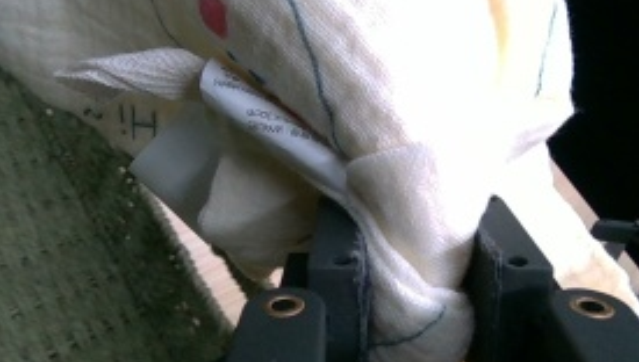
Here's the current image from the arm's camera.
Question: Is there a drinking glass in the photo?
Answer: No, there is no drinking glass in view.

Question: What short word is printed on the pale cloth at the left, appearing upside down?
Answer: The word printed there is "Hi".

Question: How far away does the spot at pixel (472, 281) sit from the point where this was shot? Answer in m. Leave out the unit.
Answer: 0.085

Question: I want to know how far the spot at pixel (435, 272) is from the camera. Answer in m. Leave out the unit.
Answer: 0.085

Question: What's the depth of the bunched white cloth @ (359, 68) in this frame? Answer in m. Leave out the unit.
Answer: 0.079

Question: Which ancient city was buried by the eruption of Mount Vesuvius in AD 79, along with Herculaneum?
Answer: Pompeii was buried by that eruption.

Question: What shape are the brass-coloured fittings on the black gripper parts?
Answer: They are round rings with a hole in the middle.

